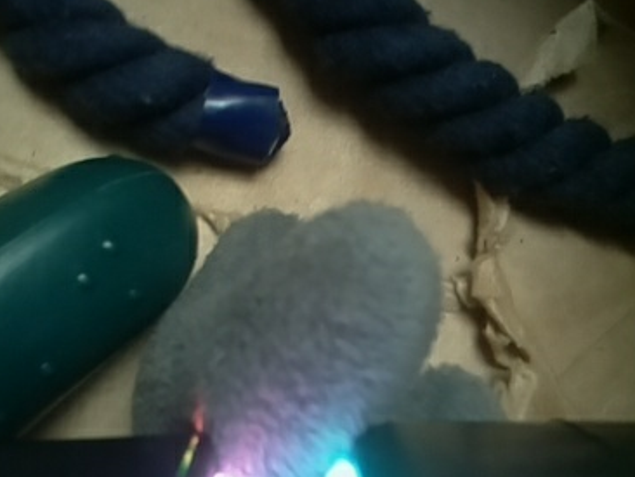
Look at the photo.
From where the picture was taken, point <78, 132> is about 88 millimetres away.
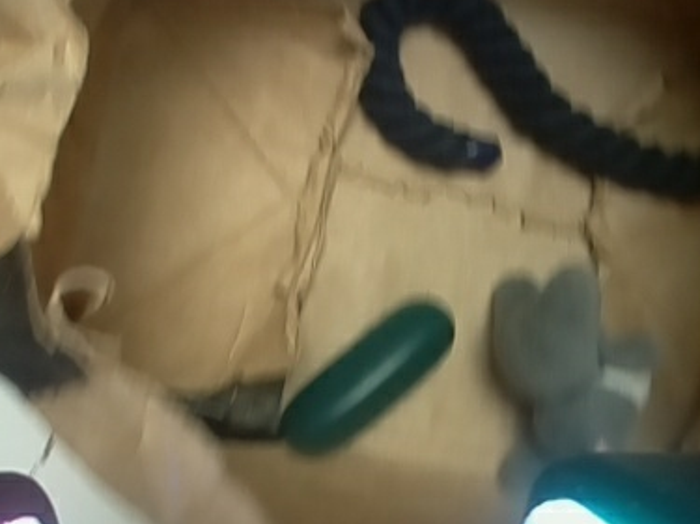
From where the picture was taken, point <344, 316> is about 227 millimetres away.
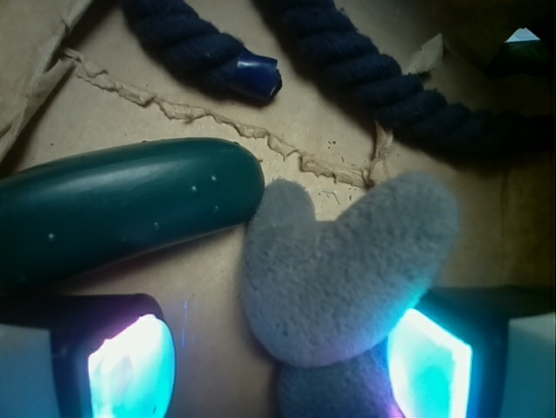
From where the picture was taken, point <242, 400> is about 73 millimetres away.
